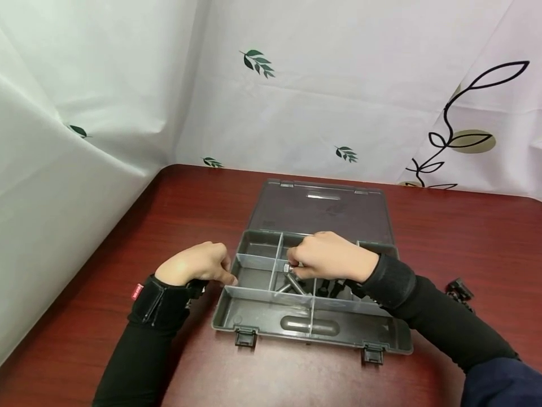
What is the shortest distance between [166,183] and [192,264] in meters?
0.389

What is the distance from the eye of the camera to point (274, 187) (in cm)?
67.6

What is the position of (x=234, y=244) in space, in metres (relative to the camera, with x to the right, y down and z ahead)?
(-0.074, 0.094, 0.555)

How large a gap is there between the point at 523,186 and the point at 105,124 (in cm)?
87.9

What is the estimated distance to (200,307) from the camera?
1.538 ft

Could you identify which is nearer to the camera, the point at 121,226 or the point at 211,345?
the point at 211,345

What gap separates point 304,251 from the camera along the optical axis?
354 millimetres

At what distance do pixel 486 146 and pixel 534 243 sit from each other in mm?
260

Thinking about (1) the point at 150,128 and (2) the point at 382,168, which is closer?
(1) the point at 150,128

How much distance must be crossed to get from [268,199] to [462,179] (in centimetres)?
47.4

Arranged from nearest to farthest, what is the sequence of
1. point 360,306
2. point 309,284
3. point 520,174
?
point 360,306 → point 309,284 → point 520,174

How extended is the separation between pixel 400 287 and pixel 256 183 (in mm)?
474

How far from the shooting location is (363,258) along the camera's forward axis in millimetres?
324

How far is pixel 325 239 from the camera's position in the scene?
0.363 meters

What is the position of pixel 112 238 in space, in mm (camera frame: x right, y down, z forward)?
(-322, 79, 580)

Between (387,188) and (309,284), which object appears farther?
(387,188)

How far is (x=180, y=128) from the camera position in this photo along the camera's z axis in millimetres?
634

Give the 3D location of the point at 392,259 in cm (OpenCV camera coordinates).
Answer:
(15.4, 7.9, 31.5)

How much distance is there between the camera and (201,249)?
1.286 ft

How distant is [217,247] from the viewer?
41.8 cm

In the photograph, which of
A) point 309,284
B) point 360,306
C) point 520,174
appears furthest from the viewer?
point 520,174

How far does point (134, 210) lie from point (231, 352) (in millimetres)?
404

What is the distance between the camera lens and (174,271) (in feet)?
1.180
